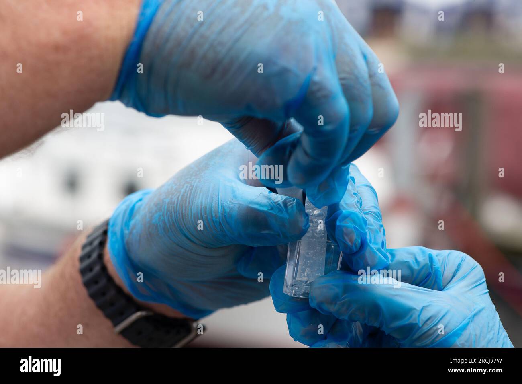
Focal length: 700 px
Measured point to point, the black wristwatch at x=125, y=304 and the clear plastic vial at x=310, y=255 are 13.8 centimeters apart.
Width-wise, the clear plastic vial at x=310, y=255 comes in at 2.8 centimeters.
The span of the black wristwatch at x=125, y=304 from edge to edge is 2.0 centimeters.
